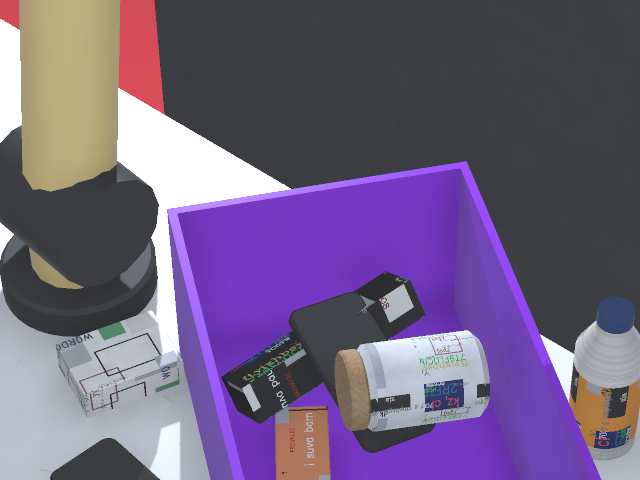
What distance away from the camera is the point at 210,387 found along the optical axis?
4.932 feet

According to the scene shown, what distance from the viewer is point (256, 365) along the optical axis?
5.418 ft

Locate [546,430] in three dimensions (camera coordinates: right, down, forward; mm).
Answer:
(176, 148, 1532)

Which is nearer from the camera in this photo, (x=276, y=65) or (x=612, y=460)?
(x=612, y=460)

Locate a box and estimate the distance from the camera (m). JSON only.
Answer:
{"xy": [120, 363], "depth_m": 1.709}

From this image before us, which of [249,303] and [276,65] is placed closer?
[249,303]

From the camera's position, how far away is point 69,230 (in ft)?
5.510

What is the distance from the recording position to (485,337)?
1687 millimetres

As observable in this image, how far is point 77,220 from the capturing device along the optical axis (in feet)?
5.512

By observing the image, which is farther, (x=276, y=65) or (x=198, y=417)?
(x=276, y=65)

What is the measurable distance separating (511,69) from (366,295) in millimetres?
554

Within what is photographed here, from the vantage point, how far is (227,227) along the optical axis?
65.53 inches

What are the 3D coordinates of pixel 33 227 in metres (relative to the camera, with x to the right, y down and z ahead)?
(-0.249, -0.011, 1.708)

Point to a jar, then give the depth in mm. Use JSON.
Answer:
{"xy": [412, 381], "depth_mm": 1548}

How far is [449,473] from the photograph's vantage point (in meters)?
1.649

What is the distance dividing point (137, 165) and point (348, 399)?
481mm

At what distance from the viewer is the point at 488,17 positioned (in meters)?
2.139

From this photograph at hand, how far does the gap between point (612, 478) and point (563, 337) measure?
0.714 meters

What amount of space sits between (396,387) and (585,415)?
18.4cm
